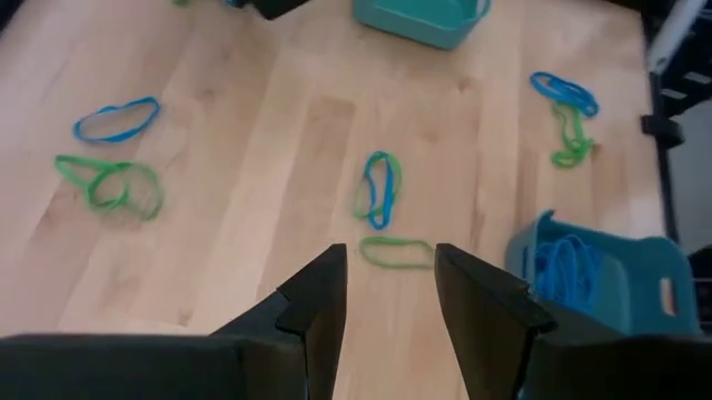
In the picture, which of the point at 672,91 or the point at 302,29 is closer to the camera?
the point at 302,29

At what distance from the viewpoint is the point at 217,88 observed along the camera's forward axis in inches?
14.34

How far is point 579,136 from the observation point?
0.424m

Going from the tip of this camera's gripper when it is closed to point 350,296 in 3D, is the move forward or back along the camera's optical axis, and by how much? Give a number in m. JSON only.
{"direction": "forward", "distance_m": 0.212}

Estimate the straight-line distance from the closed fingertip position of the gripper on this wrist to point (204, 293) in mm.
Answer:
244

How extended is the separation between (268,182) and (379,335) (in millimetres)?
172

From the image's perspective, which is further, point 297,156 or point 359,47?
point 359,47

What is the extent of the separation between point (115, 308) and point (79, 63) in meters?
0.240

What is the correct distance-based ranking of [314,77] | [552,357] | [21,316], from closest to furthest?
[552,357]
[21,316]
[314,77]

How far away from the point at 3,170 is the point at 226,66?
21.2 cm

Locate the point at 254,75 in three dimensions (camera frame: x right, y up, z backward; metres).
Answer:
(-0.110, 0.135, -0.376)

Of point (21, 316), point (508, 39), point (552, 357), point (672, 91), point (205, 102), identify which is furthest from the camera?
point (672, 91)

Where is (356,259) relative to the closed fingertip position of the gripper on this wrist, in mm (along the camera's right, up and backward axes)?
(-12, -33, -224)

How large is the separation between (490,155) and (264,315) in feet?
1.232

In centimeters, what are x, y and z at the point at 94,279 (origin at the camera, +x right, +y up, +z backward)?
(-21.5, -6.2, -29.0)

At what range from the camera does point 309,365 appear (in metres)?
0.061

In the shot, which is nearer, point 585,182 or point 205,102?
point 205,102

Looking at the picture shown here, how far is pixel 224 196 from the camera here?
330 millimetres

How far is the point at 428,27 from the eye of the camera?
396 millimetres

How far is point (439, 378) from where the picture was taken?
31.2 cm

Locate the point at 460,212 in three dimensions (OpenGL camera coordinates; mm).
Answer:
(103, -9, -367)

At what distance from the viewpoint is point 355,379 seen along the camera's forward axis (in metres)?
0.301

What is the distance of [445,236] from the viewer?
0.356 m

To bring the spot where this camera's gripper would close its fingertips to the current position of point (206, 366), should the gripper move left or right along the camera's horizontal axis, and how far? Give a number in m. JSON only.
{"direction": "left", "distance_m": 0.025}

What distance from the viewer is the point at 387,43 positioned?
0.420 metres

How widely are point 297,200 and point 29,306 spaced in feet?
0.732

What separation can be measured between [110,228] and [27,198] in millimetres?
72
